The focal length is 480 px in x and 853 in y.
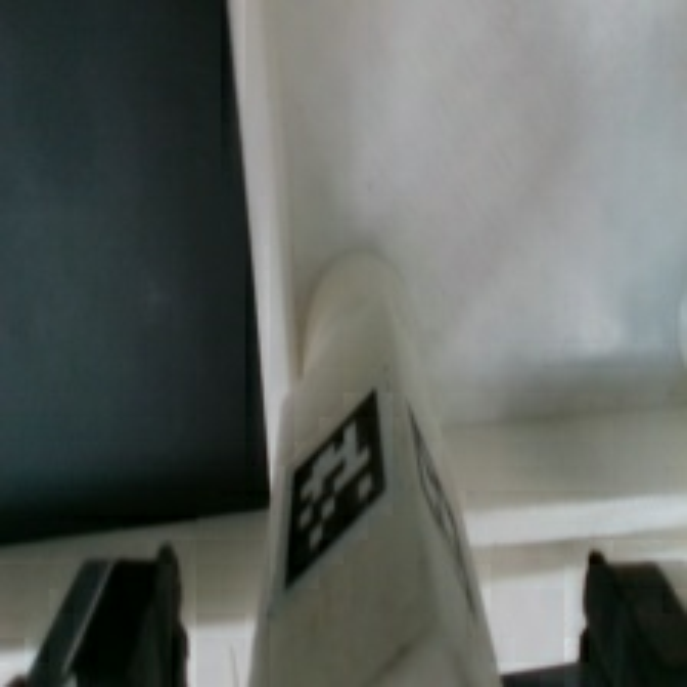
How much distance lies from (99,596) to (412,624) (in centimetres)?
4.8

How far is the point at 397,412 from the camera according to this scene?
0.299ft

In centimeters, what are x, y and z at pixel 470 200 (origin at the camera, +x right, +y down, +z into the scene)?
(3.5, -2.2, 13.8)

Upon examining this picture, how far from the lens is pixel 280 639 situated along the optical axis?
0.251 ft

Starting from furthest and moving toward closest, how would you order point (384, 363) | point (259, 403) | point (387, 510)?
point (259, 403) → point (384, 363) → point (387, 510)

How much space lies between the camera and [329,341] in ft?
0.40

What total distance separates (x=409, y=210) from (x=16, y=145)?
10.9 cm

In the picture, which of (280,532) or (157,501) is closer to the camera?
(280,532)

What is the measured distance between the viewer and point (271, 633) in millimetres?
79

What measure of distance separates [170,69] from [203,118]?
0.01 meters

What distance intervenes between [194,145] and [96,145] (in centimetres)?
2.7

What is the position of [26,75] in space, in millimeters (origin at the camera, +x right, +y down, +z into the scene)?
(-85, -39, 128)

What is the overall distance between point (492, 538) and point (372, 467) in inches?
2.67

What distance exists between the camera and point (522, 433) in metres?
0.15

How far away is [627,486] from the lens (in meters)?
0.14

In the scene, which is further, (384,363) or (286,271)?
(286,271)

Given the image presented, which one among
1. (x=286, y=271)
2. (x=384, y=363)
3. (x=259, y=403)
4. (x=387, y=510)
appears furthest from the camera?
(x=259, y=403)

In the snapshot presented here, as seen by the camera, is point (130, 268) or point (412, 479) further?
point (130, 268)

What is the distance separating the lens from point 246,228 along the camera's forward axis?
14.0 cm

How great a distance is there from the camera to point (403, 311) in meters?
0.14

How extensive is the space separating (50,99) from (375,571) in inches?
4.56

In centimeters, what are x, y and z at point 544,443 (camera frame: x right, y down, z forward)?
(6.1, 1.8, 15.0)

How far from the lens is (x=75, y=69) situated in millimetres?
128
